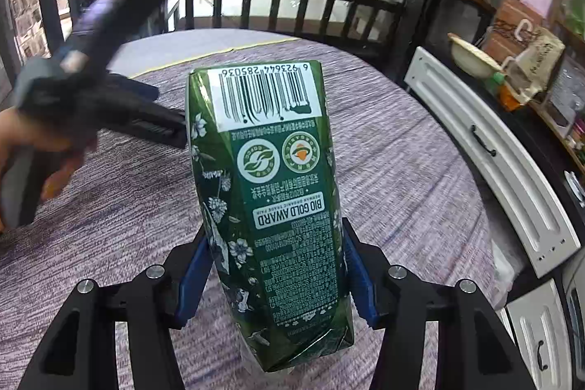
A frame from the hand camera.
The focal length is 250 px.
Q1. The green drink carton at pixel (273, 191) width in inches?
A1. 2.0 inches

